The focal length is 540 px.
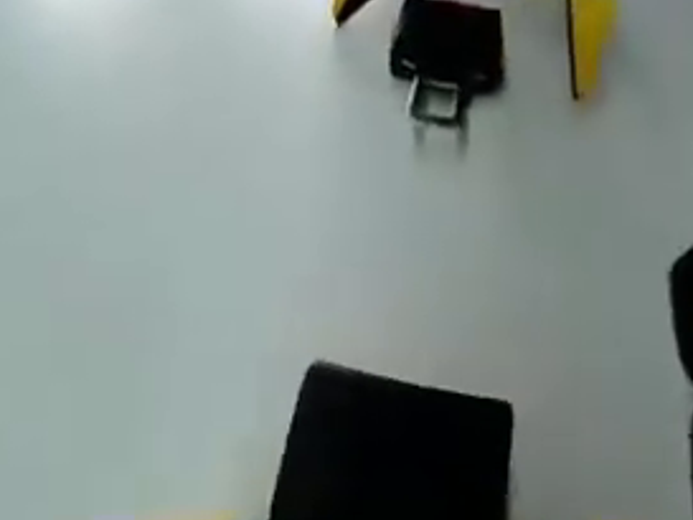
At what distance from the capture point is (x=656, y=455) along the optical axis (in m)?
0.133

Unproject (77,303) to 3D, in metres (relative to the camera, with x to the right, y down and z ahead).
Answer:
(-0.089, 0.014, 0.161)

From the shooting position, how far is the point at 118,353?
15.1cm

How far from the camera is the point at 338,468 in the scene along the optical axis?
105 mm

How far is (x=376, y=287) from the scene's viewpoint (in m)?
0.166

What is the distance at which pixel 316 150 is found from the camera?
0.201m

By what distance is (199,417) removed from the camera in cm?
14.1

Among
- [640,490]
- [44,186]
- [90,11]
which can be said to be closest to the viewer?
[640,490]

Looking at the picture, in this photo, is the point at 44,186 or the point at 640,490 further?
the point at 44,186

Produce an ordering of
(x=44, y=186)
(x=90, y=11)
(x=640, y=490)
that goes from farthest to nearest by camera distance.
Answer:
(x=90, y=11) → (x=44, y=186) → (x=640, y=490)

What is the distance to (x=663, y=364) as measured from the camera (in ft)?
0.493

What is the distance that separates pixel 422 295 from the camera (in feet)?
0.541

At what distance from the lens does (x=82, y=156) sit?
0.657 feet

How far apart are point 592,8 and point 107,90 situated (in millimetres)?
225

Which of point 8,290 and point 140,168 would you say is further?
point 140,168

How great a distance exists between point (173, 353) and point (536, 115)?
17.6 cm

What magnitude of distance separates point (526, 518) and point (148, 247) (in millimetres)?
144

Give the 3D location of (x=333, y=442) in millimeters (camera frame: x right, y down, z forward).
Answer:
(-3, 38, 108)

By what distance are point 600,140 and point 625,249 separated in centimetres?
6.1

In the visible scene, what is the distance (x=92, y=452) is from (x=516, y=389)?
0.123 meters

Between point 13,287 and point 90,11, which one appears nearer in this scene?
point 13,287

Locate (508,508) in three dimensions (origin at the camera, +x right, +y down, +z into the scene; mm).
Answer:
(42, 66, 126)

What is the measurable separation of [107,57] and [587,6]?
0.766 feet
